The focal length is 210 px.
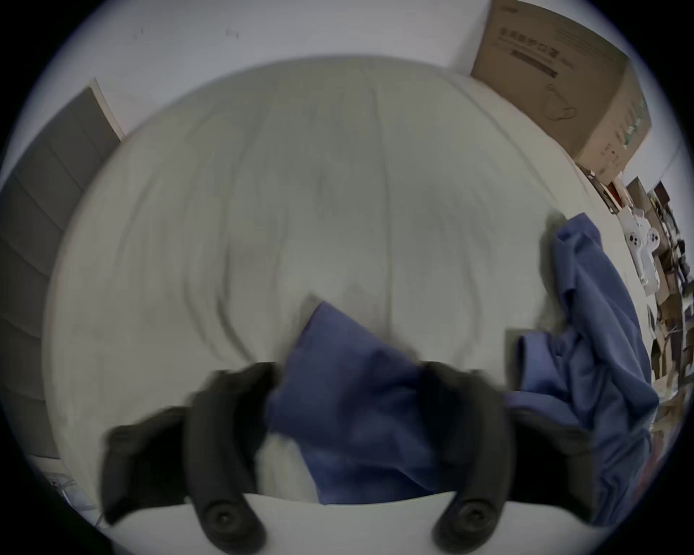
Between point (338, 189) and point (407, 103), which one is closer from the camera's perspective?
point (338, 189)

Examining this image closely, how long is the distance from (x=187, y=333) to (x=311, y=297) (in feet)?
0.297

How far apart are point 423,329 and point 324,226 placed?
0.293ft

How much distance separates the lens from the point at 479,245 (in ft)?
0.422

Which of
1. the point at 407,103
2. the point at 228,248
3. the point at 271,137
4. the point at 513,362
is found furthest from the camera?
the point at 407,103

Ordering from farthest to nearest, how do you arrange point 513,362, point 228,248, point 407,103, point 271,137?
point 407,103 > point 271,137 > point 228,248 > point 513,362

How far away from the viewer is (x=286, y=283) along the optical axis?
0.392 feet

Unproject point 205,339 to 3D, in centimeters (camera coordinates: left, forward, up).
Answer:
(9.0, 10.6, -3.9)

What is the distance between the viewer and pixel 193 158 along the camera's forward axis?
0.185 m

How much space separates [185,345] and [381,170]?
7.79 inches

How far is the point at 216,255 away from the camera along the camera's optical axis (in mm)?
128

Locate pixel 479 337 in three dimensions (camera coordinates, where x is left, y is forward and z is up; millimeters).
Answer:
(-80, 105, -36)

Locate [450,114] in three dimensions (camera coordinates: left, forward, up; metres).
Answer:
(-0.156, 0.220, 0.249)

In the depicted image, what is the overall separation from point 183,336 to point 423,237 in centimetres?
17.6

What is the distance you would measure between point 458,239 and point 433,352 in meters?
0.080

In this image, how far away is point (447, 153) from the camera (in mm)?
172

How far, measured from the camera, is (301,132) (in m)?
0.185

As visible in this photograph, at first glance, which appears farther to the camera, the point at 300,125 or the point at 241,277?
the point at 300,125

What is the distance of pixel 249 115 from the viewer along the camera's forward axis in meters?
0.221

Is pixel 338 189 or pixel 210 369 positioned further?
pixel 338 189

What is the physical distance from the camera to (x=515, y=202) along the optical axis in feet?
0.488

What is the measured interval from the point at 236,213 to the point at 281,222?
4.3 centimetres

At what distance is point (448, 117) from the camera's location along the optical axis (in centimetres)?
21.4
